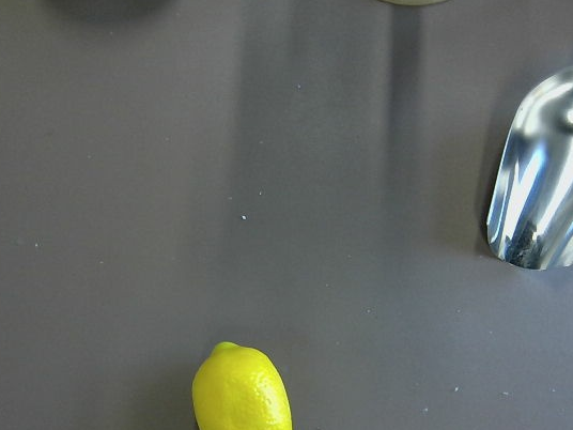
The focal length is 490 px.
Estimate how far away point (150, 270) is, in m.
0.39
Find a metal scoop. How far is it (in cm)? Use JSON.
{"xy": [554, 202], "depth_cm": 35.6}
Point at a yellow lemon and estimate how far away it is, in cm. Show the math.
Pixel: (243, 412)
Edge pixels: (198, 423), (287, 401)
Size in the image = √((287 − 198)² + (423 − 401)²) = 92 px
Physical size ≈ 5.9 cm
Depth = focal length × physical size ÷ size in the image = 490 × 5.9 ÷ 92 = 31.4 cm
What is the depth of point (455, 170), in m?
0.39
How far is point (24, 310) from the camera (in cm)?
38.5
